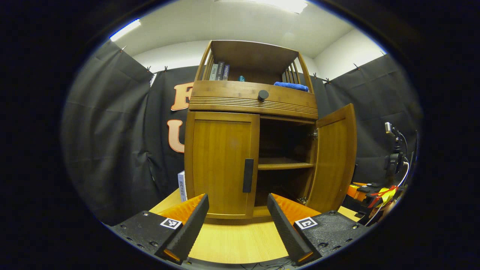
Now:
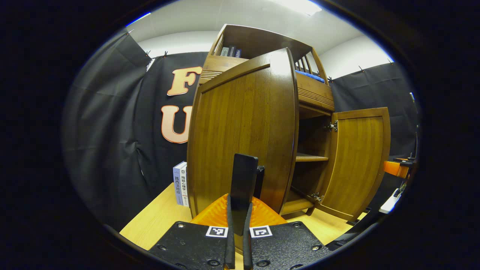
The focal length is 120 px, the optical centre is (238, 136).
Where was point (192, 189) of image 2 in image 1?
[190, 193]
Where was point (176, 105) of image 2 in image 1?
[180, 119]
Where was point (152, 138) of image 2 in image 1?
[162, 148]
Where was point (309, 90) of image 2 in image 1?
[288, 102]
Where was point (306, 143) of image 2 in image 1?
[296, 150]
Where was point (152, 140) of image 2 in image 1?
[161, 150]
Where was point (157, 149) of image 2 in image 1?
[166, 158]
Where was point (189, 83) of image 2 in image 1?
[189, 98]
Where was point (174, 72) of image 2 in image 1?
[175, 87]
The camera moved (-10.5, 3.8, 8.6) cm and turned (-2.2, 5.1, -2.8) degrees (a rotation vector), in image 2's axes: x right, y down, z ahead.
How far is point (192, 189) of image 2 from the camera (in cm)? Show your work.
Match in image 1: (190, 193)
Lens distortion: too large to triangulate
Depth by eye ≈ 31.3 cm
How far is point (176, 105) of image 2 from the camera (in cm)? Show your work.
Match in image 1: (180, 119)
Lens distortion: too large to triangulate
Depth by eye ≈ 84.1 cm
